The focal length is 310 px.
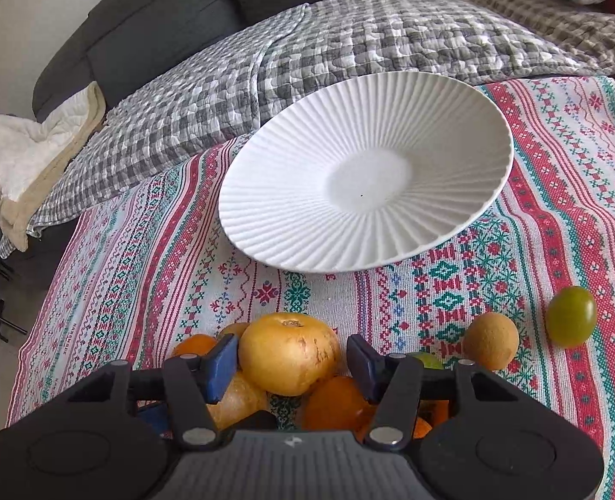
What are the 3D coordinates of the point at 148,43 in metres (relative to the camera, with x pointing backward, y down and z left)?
(-0.734, -0.646, 0.473)

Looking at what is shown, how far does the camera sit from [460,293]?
158 mm

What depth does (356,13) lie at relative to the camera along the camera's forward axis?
16.34 inches

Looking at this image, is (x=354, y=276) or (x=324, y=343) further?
(x=354, y=276)

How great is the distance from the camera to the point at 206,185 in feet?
1.073

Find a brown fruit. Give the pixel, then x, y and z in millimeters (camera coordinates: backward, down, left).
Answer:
[491,340], at (-122, 39, -84)

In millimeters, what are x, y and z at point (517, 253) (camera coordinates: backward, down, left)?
(-150, 0, -117)

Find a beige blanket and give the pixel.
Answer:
(17, 172)

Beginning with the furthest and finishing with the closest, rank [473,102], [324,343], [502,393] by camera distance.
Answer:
[473,102] > [324,343] > [502,393]

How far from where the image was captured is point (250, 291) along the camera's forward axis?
0.220m

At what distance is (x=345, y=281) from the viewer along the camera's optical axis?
19.1cm

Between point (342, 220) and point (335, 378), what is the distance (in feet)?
0.364

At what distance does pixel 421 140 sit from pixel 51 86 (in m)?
1.477

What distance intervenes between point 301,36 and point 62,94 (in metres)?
1.146

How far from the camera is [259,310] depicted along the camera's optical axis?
208mm

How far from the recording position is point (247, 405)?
0.452 ft

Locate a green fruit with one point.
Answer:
(572,315)

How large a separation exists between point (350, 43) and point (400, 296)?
0.939 ft

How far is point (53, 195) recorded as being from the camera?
596 mm

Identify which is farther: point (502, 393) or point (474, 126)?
point (474, 126)
